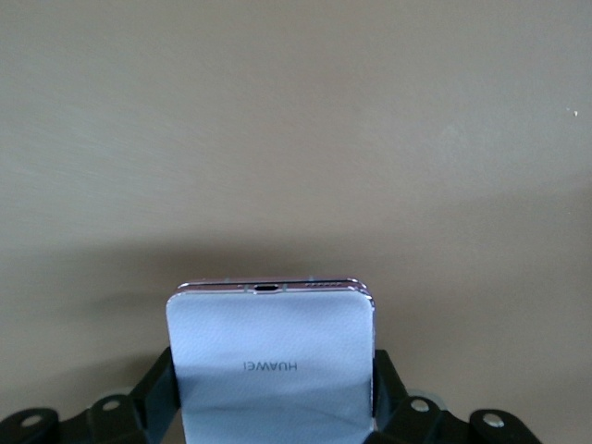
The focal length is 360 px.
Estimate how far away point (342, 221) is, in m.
0.20
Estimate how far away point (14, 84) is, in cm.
14.5
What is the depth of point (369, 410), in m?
0.13
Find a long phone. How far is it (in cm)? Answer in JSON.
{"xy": [274, 351], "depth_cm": 12.4}
